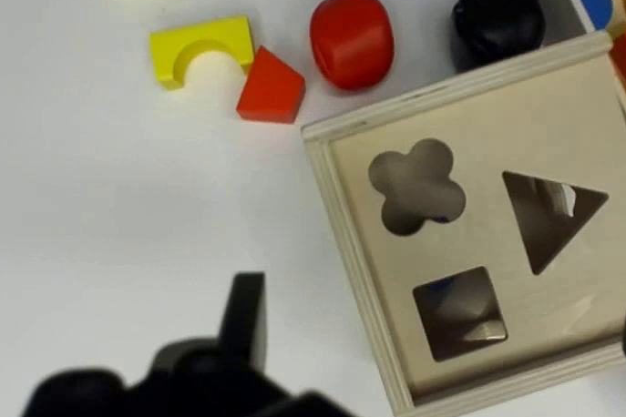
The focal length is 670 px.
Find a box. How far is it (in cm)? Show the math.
Pixel: (481, 184)
Opposite edges: (453, 77), (552, 384)
Apparent span = √((552 − 453)² + (384 − 77)²) = 323 px
Physical span ≈ 14.5 cm
Distance from the camera = focal length × physical span / apparent span = 670 × 14.5 / 323 = 30.1 cm
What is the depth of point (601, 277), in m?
0.302
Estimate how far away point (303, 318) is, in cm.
42.5
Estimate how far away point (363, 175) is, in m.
0.294
